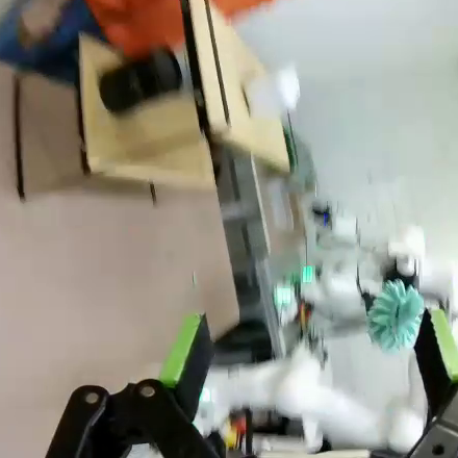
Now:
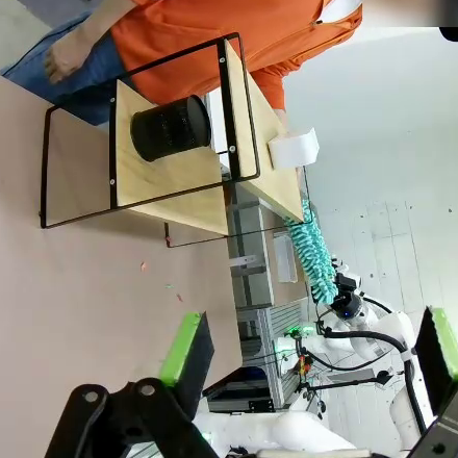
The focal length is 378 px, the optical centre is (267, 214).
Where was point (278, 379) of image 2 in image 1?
[279, 330]
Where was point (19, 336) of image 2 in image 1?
[4, 315]
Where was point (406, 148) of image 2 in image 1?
[399, 91]
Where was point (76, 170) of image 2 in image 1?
[51, 137]
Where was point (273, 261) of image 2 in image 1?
[268, 211]
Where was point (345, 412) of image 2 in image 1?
[348, 361]
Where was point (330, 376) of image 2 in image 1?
[332, 327]
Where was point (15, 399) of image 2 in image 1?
[6, 379]
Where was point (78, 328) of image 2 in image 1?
[65, 299]
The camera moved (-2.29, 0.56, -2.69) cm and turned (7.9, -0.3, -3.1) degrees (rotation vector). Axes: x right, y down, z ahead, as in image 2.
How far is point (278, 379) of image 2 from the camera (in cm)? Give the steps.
In image 1: (279, 330)
Lens distortion: too large to triangulate
Depth ≈ 205.8 cm
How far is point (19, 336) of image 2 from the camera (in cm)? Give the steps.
In image 1: (4, 315)
Lens distortion: too large to triangulate
Depth ≈ 42.5 cm
